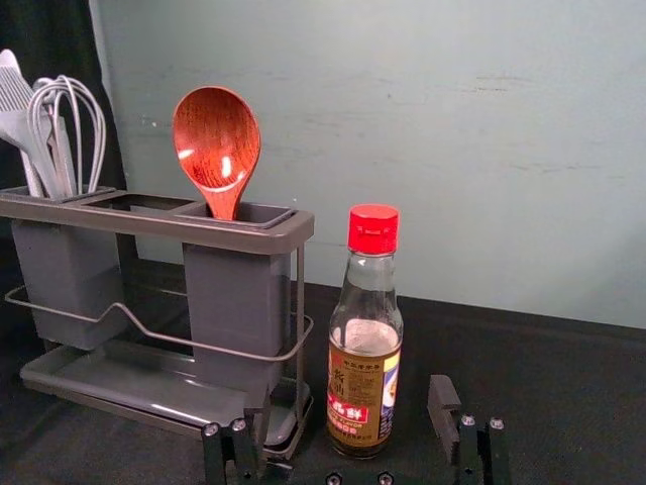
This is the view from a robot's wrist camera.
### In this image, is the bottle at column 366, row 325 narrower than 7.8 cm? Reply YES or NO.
YES

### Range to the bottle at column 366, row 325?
23.7 cm

